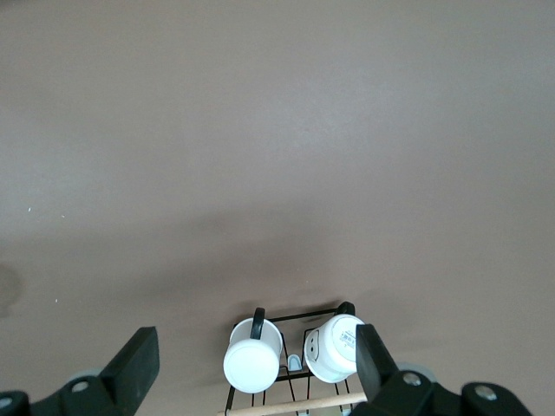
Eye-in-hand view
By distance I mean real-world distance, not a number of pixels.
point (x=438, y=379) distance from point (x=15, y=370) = 34.1 in
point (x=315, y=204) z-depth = 24.7 in
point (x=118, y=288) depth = 25.8 in
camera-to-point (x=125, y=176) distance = 24.4 in
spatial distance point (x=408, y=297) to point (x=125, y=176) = 23.2 in
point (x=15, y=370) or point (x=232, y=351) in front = Point (x=232, y=351)
